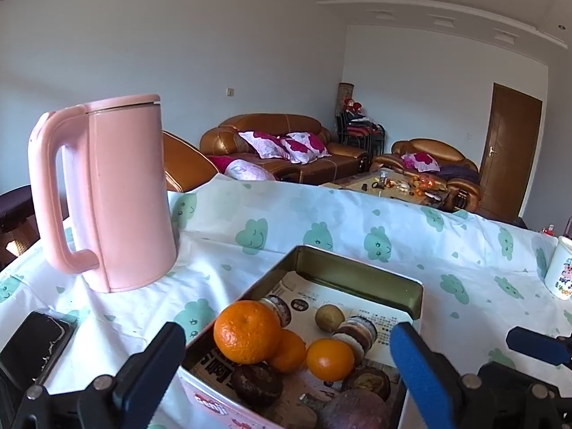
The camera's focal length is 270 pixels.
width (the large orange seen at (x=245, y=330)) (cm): 5
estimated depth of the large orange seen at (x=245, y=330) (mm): 173
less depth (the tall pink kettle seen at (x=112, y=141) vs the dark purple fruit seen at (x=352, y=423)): dark purple fruit
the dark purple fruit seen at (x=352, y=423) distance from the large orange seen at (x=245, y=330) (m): 0.09
